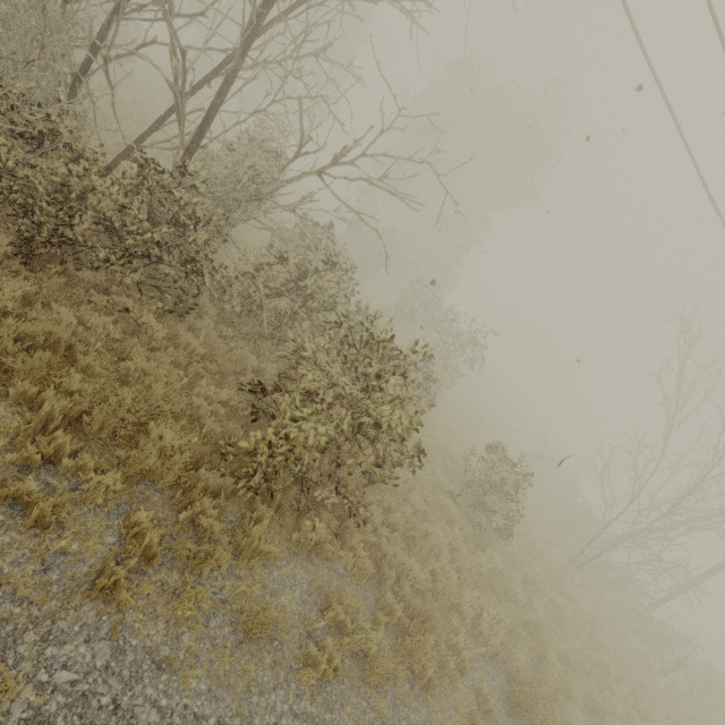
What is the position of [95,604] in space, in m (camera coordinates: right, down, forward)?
(-2.49, 2.26, 3.38)

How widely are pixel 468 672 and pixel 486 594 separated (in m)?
2.16

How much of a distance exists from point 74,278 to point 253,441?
433 centimetres

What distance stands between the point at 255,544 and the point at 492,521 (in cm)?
822

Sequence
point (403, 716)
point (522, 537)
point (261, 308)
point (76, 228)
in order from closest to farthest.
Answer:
point (403, 716), point (76, 228), point (261, 308), point (522, 537)

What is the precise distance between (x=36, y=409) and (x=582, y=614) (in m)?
15.3

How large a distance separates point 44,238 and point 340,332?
4.43m

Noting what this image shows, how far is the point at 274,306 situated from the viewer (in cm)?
812

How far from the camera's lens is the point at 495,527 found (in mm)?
10727

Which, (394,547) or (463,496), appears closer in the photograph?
(394,547)

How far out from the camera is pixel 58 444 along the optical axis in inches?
155

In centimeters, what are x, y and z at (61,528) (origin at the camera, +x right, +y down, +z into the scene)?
(-298, 165, 359)

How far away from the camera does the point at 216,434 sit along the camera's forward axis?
19.5 ft

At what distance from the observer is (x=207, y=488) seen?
497 cm

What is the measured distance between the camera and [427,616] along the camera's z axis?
584 cm

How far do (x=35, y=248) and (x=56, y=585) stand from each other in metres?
5.39

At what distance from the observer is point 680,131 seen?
28.6ft

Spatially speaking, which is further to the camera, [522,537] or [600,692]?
[522,537]

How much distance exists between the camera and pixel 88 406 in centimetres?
461

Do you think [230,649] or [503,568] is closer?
[230,649]

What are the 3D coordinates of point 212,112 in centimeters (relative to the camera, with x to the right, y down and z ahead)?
(-246, -410, 595)

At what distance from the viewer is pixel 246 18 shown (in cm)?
2755

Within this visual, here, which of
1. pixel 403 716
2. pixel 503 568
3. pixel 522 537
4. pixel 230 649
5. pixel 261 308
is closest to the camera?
pixel 230 649
